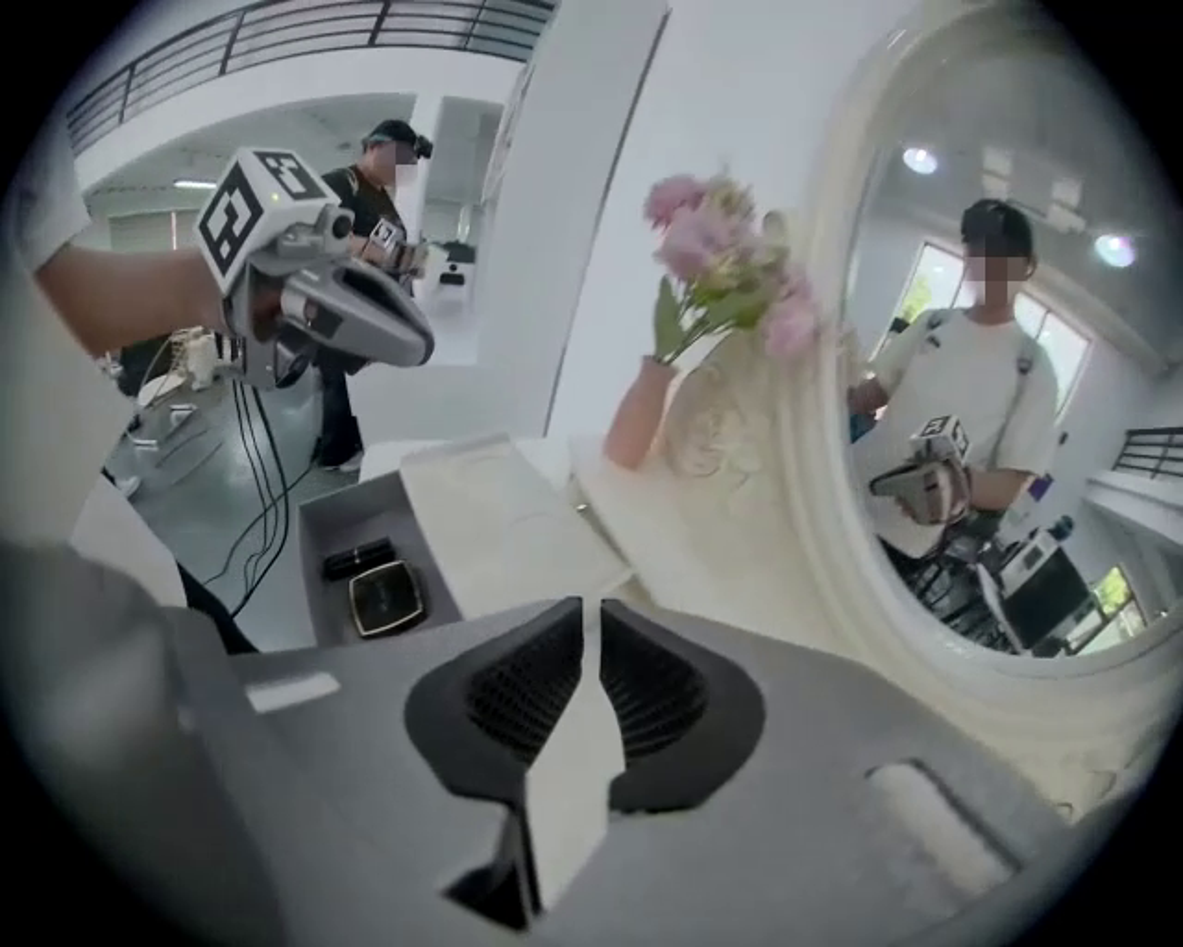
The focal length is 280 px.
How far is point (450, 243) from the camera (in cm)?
149.1
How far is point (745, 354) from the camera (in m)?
0.261
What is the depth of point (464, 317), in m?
1.089
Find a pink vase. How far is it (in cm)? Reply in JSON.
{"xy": [642, 405], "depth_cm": 31.1}
